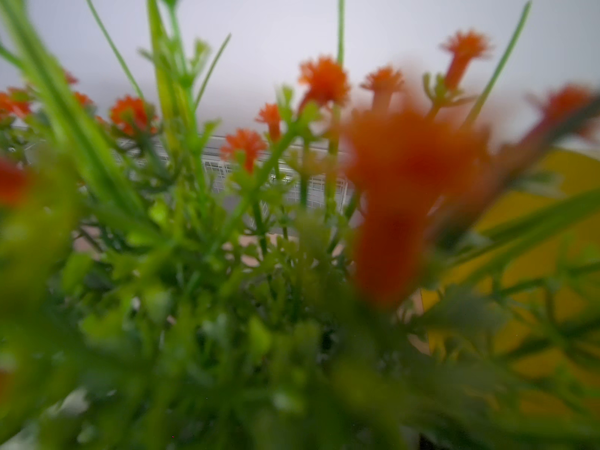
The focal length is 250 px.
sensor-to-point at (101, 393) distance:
7.2 cm
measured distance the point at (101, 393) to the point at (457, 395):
10.4 cm
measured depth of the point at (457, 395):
7.7 cm
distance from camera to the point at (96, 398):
6.9 cm
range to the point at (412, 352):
8.8 cm
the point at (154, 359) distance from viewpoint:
8.8 cm
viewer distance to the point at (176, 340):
8.9 cm
